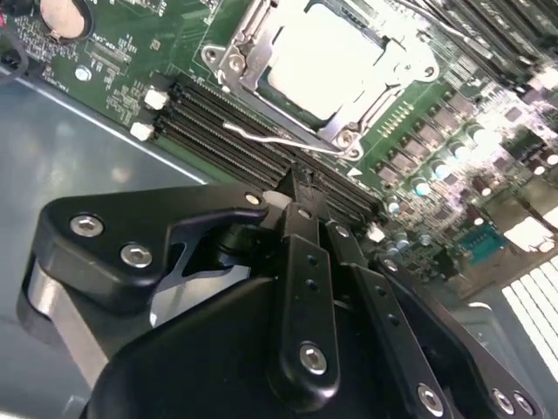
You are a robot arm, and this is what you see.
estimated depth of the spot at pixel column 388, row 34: 16.0 centimetres
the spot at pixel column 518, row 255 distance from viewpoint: 20.7 centimetres
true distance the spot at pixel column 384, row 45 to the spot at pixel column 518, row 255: 14.9 centimetres
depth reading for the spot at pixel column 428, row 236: 23.3 centimetres
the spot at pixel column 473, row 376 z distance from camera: 8.1 centimetres
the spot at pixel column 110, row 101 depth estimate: 18.9 centimetres
